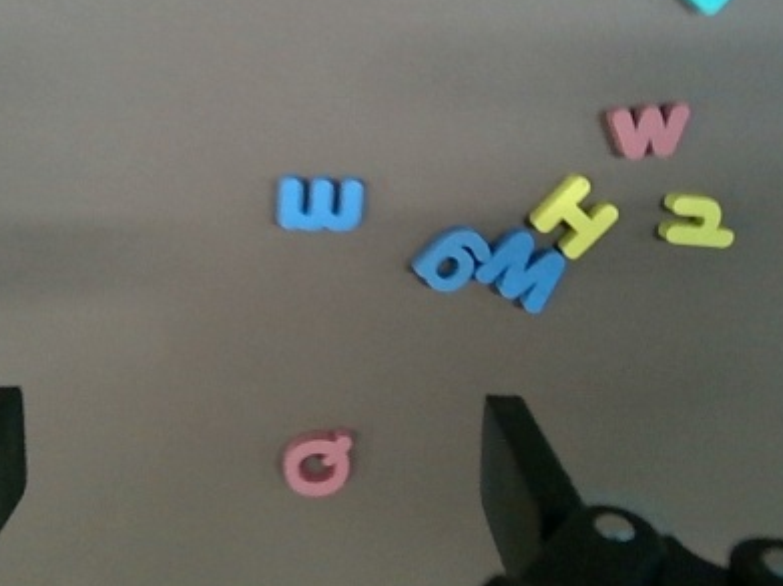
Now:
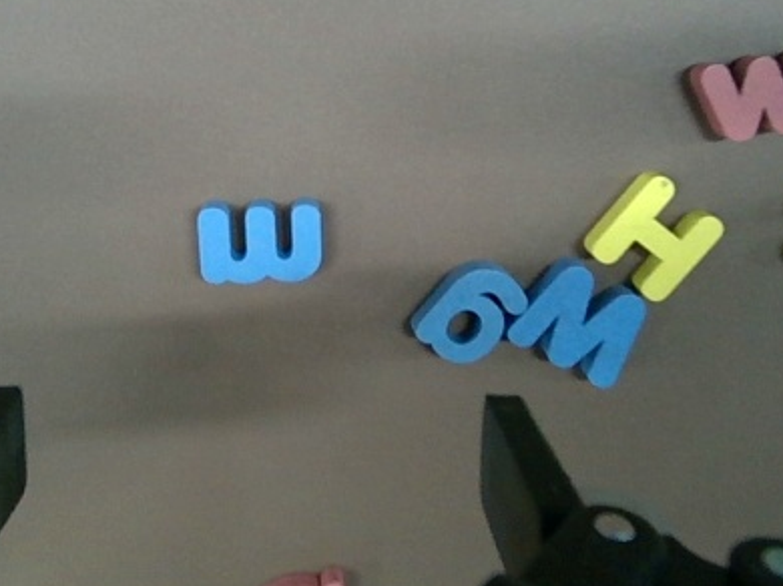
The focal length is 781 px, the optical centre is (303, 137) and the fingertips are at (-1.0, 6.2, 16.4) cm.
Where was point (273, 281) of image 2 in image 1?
[328, 230]
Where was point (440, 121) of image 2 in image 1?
[443, 129]
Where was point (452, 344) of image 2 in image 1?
[439, 279]
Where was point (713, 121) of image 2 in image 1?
[618, 145]
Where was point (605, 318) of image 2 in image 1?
[538, 267]
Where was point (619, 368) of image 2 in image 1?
[544, 301]
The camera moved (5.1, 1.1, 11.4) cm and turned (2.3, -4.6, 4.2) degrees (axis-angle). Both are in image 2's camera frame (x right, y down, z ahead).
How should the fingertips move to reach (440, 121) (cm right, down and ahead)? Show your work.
Match in image 1: (443, 129)
Lens distortion: small
With the camera's turn undone = (443, 129) rotated by (-2.3, 4.6, -4.2) degrees = (509, 148)
Shift in x = 509 - 440 = 69 px
Pixels from centre = 509 - 303 = 206 px
Depth = (focal length * move right - pixels from centre * move ahead) / shift = (781 * 5.1 - 206 * 11.4) / 69 = (3983.1 - 2348.4) / 69 = 1634.7 / 69 = 23.7 cm
Right of the camera = (x - centre x) * depth / focal length = (440 - 303) * 23.7 / 781 = 4.2 cm
Down from the camera = (y - centre y) * depth / focal length = (121 - 137) * 23.7 / 781 = -0.5 cm
Offset = (right, down, depth) - fingertips = (4.2, -0.5, 23.7) - (-1.0, 6.2, 16.4) = (5.2, -6.7, 7.3) cm
Between the fingers? no
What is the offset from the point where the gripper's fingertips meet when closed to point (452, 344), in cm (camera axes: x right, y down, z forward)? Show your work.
Match in image 1: (439, 279)
Lens distortion: small
With the camera's turn undone = (439, 279) rotated by (-2.3, 4.6, -4.2) degrees = (518, 302)
Shift in x = 518 - 452 = 66 px
Pixels from centre = 518 - 303 = 215 px
Depth = (focal length * move right - pixels from centre * move ahead) / shift = (781 * 5.1 - 215 * 11.4) / 66 = (3983.1 - 2451) / 66 = 1532.1 / 66 = 23.2 cm
Right of the camera = (x - centre x) * depth / focal length = (452 - 303) * 23.2 / 781 = 4.4 cm
Down from the camera = (y - centre y) * depth / focal length = (344 - 137) * 23.2 / 781 = 6.1 cm
Offset = (right, down, depth) - fingertips = (4.4, 6.1, 23.2) - (-1.0, 6.2, 16.4) = (5.4, -0.1, 6.8) cm
Between the fingers? no
